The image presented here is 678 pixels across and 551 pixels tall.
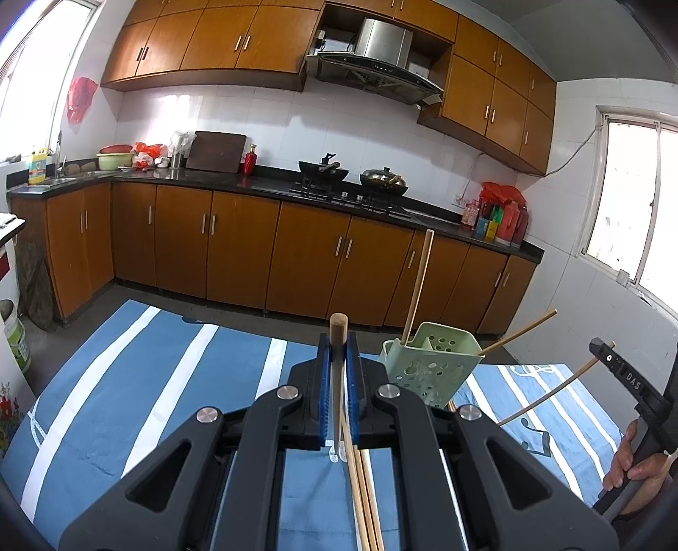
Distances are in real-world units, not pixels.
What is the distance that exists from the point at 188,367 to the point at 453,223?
80.21 inches

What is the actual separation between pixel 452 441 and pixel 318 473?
263 millimetres

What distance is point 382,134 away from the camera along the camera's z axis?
1.707 m

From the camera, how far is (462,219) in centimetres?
196.9

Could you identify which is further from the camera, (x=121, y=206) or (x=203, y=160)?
(x=203, y=160)

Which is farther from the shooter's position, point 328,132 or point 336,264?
point 328,132

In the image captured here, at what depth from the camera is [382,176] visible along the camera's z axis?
1.502m

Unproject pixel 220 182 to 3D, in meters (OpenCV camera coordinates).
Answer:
(-0.639, -0.499, 1.251)

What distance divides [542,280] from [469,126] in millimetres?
1269

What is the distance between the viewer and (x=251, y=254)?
138.6cm

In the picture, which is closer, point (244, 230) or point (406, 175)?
point (244, 230)

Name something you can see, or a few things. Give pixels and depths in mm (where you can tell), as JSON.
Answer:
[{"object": "pale green holder", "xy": [427, 365], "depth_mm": 302}, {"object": "dark counter", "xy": [262, 182]}, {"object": "chopstick", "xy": [337, 365], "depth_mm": 118}, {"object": "blue cloth", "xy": [148, 382], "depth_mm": 276}]

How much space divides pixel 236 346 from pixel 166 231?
4.059ft

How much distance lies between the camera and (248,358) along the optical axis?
39.4 centimetres

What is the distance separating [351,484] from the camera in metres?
0.233

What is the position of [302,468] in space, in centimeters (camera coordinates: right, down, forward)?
(-4.2, 22.7, 24.4)

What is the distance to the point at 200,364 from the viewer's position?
34.6 centimetres

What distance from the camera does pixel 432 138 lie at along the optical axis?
1.741 m
